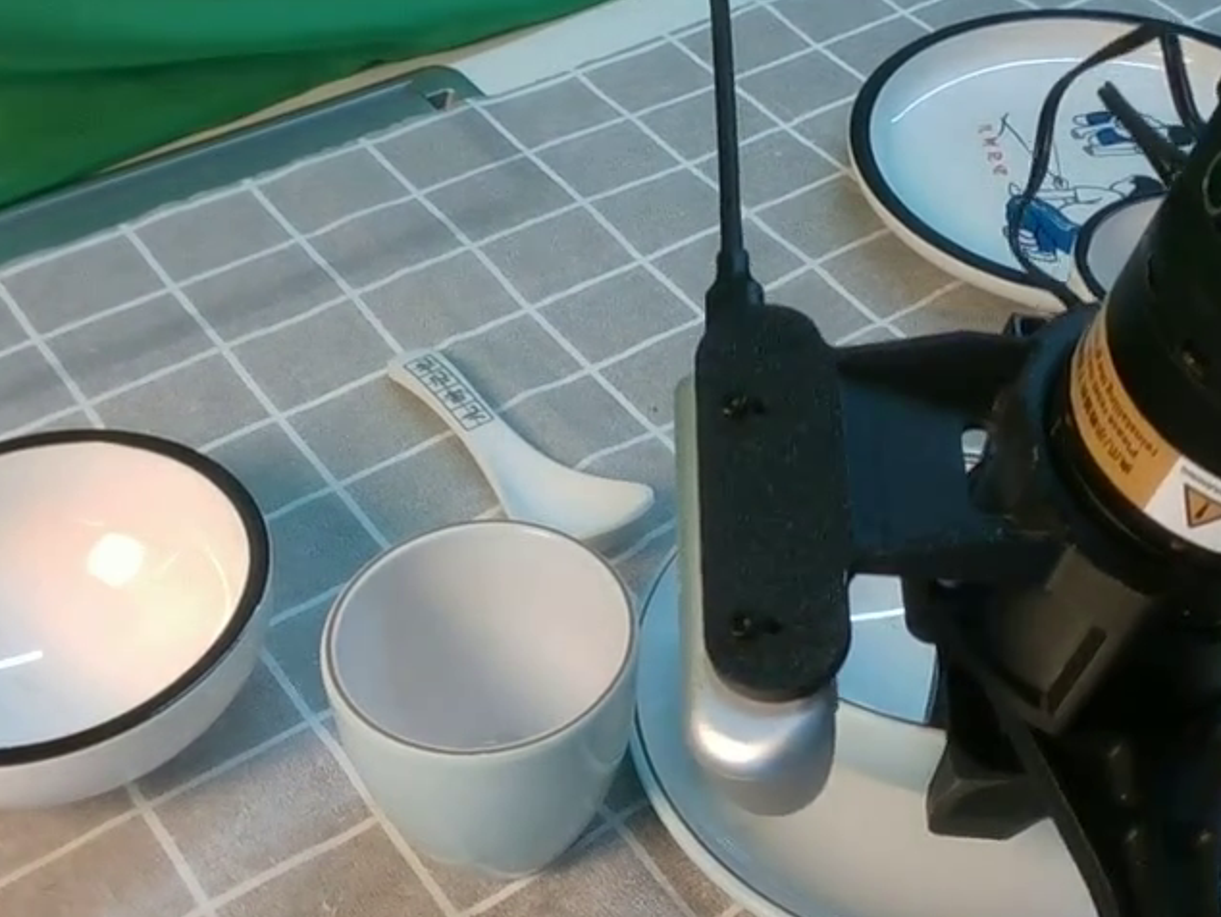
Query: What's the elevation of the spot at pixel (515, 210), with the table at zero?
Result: Roughly 0.0 inches.
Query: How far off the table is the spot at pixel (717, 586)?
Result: Roughly 6.8 inches.
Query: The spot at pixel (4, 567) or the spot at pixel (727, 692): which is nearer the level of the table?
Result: The spot at pixel (4, 567).
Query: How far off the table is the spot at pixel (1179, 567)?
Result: Roughly 6.9 inches.
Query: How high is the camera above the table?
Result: Roughly 15.3 inches.
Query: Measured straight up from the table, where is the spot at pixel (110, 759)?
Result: Roughly 1.6 inches.
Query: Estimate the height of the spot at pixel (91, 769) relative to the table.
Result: Roughly 1.6 inches.
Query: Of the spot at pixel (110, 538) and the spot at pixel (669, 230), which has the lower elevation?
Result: The spot at pixel (669, 230).
